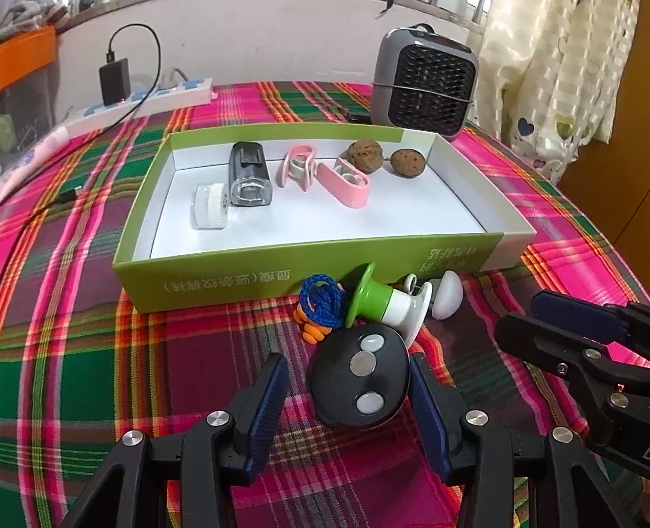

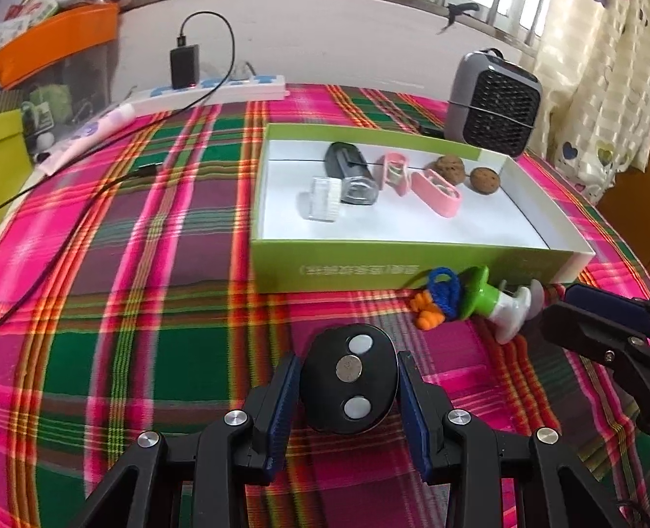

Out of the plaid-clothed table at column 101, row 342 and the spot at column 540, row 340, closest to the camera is the plaid-clothed table at column 101, row 342.
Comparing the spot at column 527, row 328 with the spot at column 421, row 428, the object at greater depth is the spot at column 527, row 328.
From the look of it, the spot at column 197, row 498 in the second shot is 5 centimeters from the camera.
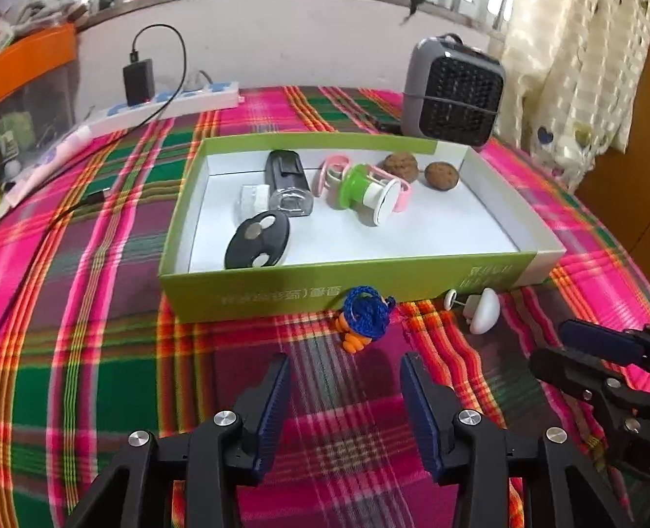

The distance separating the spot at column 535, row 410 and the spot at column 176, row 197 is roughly 28 centimeters.
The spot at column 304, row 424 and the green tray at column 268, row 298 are 6 centimeters apart.
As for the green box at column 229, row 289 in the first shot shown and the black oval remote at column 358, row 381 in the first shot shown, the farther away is the green box.
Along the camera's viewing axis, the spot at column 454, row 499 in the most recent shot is 9 centimeters out.
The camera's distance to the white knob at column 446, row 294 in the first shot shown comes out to 13 centimeters.
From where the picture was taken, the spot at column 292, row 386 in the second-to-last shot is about 10 centimeters away.
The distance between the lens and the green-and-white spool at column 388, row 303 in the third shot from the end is 13 centimeters.
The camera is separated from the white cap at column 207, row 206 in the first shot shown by 16 centimeters.
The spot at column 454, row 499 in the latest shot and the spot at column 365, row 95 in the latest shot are 55 centimeters apart.
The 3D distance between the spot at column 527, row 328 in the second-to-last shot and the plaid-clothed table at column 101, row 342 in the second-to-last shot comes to 24 centimeters.
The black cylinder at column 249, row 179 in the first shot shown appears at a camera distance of 18 centimeters.
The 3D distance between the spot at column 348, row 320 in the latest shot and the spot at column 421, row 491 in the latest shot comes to 8 centimeters.
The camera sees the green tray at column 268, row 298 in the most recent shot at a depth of 13 centimeters.
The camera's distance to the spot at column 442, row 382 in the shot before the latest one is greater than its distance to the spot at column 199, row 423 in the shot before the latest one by 2 centimeters.
